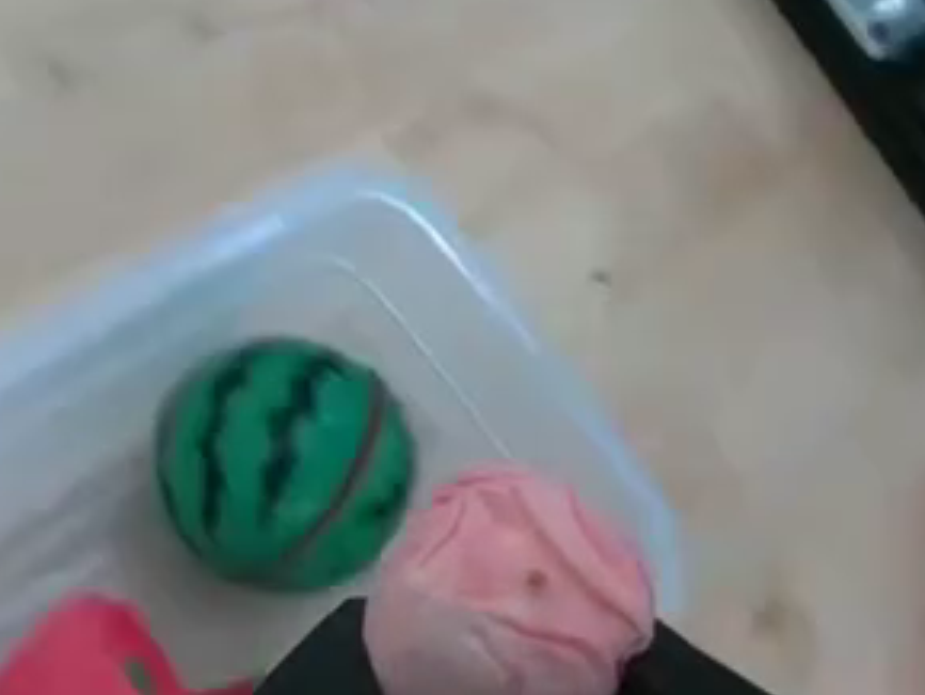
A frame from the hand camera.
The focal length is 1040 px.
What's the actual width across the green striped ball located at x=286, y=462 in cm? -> 5.7 cm
